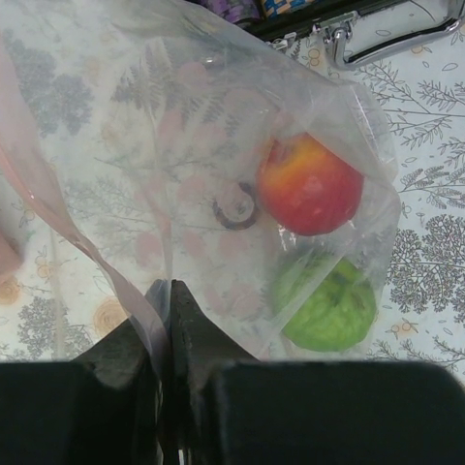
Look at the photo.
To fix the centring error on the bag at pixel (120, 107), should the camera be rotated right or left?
left
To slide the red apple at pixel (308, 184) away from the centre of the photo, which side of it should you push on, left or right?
left
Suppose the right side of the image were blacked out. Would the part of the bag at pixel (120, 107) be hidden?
no
